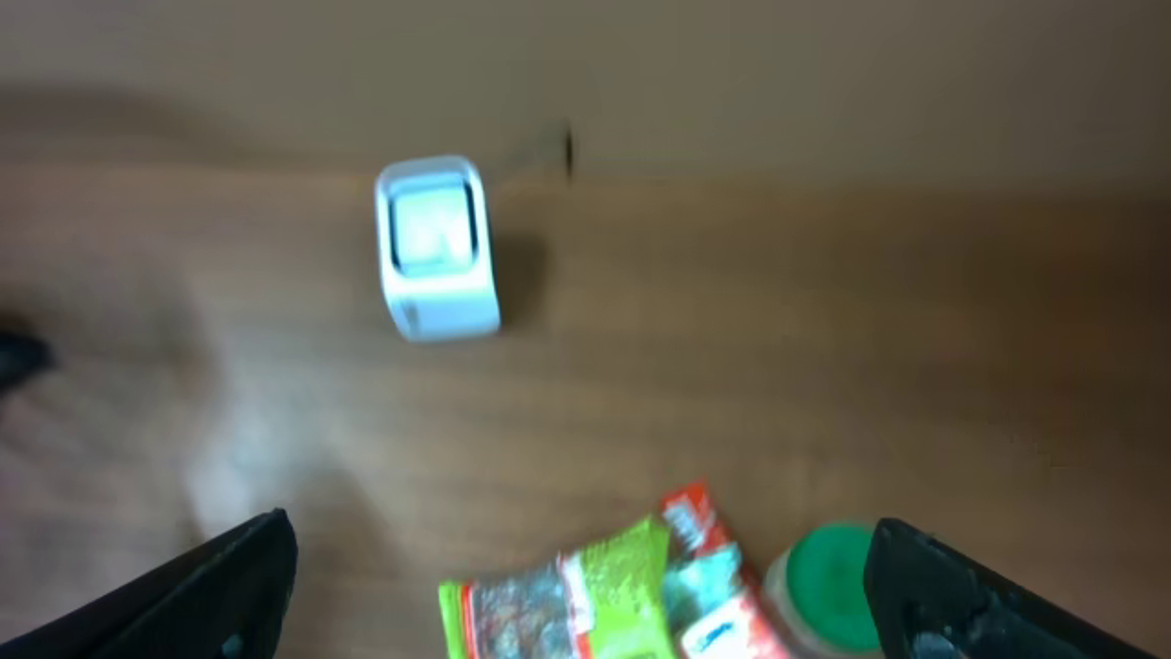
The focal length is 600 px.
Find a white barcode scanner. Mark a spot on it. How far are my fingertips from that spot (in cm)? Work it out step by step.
Where the fingertips would meet: pixel (578, 546), depth ~ 9.5 cm
White barcode scanner: pixel (429, 193), depth ~ 48.9 cm
Forward = object depth - fingertip depth = 48.9 - 9.5 = 39.4 cm
Right of the fingertips ~ -12.4 cm
Down from the fingertips ~ -14.6 cm
Straight-line distance = sqrt(forward**2 + right**2 + down**2) = sqrt(39.4**2 + (-12.4)**2 + (-14.6)**2) = 43.8 cm
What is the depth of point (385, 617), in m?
0.40
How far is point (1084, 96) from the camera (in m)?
0.48
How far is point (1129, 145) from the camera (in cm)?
51.9
